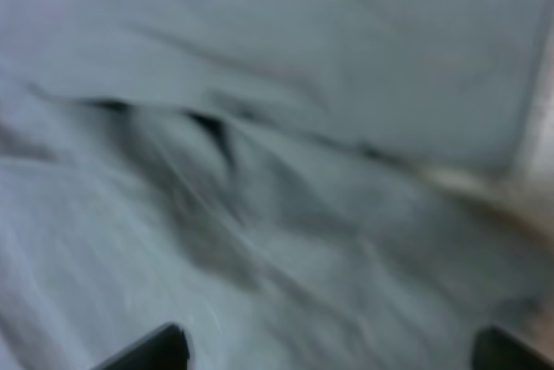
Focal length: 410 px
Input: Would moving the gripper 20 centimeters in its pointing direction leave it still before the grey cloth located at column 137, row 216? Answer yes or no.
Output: No.
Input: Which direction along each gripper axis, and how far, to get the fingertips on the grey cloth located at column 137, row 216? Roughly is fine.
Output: 10 centimeters to the left, 2 centimeters down and 11 centimeters forward.
